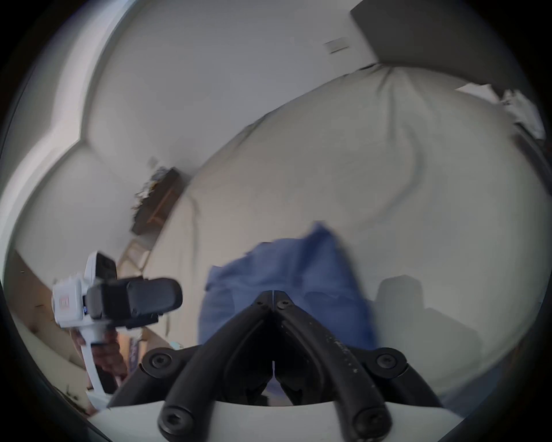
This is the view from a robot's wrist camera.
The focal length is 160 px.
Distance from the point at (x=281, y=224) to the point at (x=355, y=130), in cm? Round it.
31 cm
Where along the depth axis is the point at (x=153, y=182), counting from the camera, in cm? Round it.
152 cm
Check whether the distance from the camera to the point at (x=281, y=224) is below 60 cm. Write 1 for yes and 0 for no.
1
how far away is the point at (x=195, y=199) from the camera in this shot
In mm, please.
851 mm
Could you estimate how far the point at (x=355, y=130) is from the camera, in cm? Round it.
35 cm
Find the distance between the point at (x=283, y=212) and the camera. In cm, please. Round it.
32 cm
